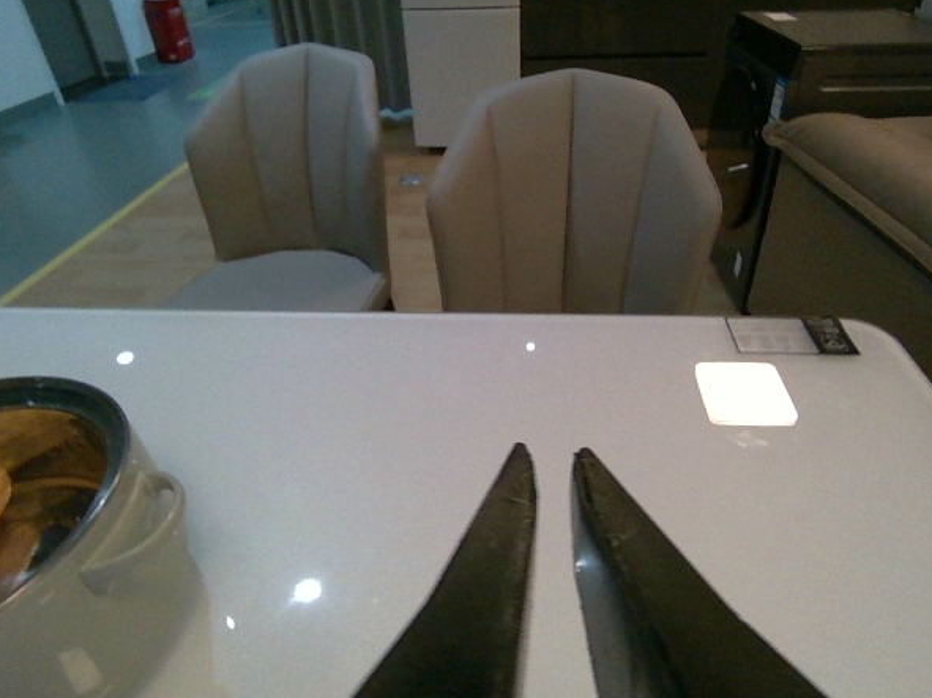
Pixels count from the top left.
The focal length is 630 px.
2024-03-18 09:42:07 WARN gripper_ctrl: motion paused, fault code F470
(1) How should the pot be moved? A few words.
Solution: Keep it level, grip it firmly
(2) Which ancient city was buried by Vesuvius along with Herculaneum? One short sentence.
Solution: Pompeii was buried by the eruption in AD 79.
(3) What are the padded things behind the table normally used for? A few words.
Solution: Sitting on
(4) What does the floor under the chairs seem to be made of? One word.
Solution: Wood
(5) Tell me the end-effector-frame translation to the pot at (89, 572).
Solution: 233 millimetres left / 217 millimetres down / 151 millimetres forward
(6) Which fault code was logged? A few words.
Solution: Fault code F470
